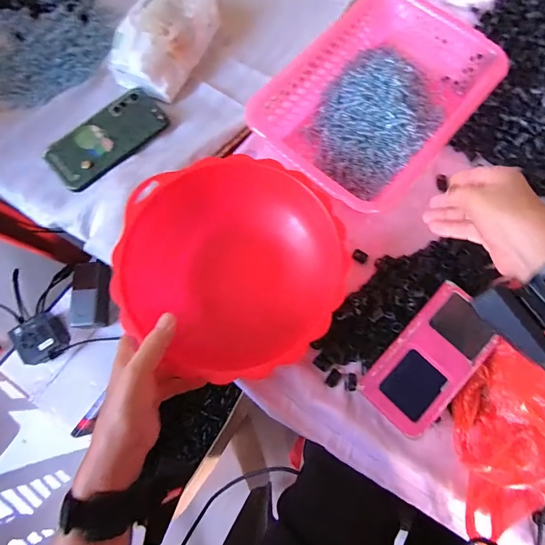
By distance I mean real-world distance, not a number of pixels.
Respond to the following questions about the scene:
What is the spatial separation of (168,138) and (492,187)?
1.382 ft

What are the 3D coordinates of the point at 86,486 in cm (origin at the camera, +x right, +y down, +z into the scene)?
(-15.1, 17.6, 33.4)

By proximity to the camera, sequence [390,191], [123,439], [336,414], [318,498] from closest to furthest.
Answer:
[123,439], [336,414], [390,191], [318,498]

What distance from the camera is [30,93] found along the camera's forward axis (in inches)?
21.63

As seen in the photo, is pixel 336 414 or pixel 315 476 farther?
pixel 315 476

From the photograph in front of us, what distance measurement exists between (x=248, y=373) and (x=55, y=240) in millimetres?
759

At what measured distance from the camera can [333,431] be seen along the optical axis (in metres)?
0.422

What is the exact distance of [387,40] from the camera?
1.746ft

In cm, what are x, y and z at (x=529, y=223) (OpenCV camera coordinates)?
(19.6, -3.8, 26.2)

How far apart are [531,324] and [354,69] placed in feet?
1.352

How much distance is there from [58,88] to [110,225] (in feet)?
0.754

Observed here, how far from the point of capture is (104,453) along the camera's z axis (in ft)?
1.112

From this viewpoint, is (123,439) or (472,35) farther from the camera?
(472,35)

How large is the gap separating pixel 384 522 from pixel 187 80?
68.6 cm

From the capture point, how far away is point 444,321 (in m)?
0.524

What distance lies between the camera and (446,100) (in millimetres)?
513

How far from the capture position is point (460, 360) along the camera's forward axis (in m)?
0.386

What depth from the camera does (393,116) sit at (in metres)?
0.471

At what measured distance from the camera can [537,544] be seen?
36.1 cm

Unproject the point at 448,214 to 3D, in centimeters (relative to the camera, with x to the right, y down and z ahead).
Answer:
(18.6, -6.1, 37.0)

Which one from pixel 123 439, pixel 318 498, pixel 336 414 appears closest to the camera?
pixel 123 439
